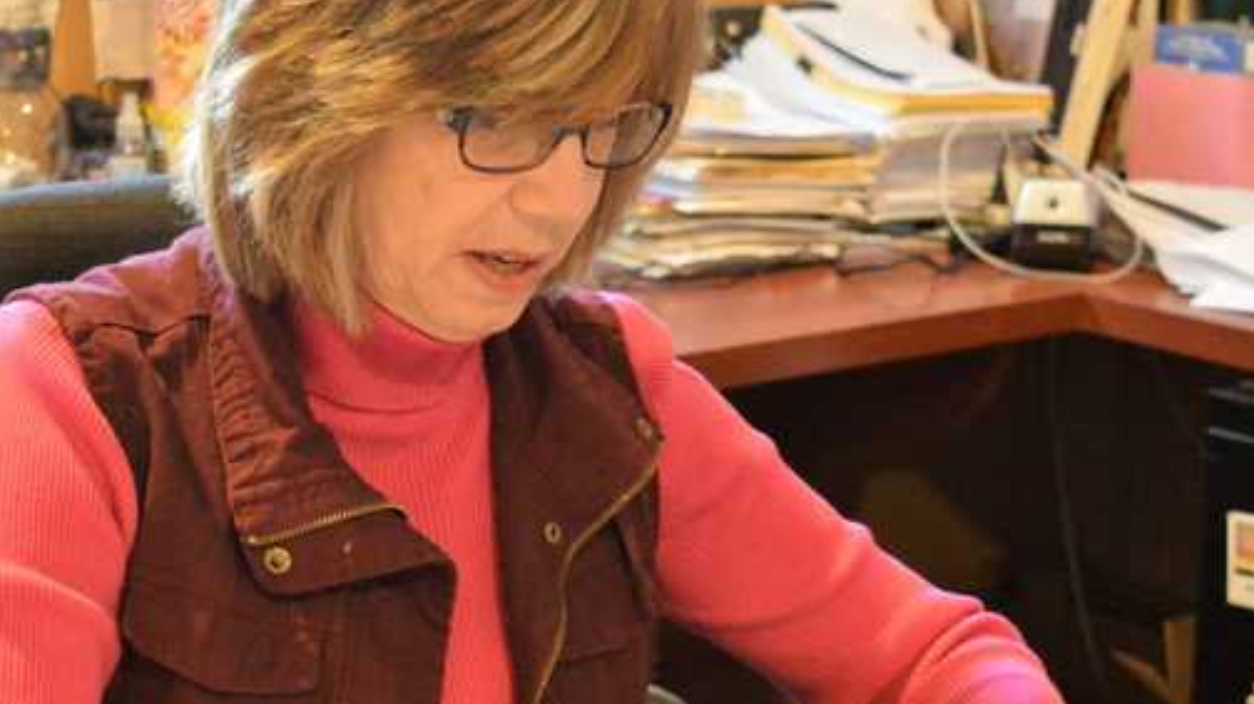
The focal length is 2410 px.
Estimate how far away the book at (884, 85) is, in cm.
236.9
